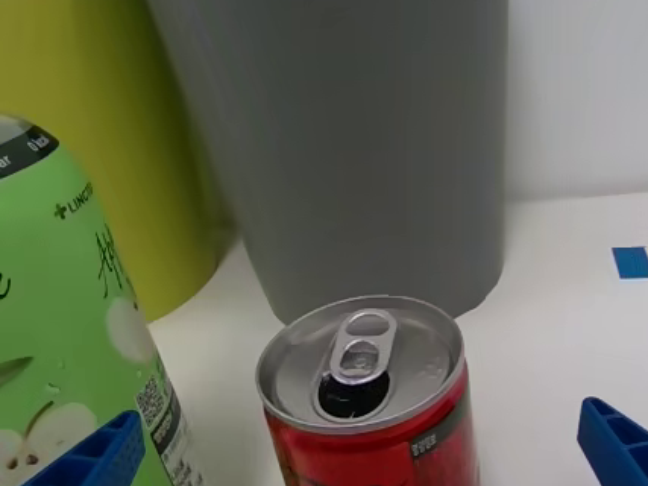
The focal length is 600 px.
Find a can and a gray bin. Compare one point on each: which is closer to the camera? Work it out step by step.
Can: at (372, 432), depth ≈ 12.8 cm
Gray bin: at (345, 63), depth ≈ 25.4 cm
Compare the depths: 12.8 < 25.4
Answer: can
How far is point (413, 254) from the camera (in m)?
0.308
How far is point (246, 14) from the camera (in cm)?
24.6
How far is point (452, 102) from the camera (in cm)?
27.8
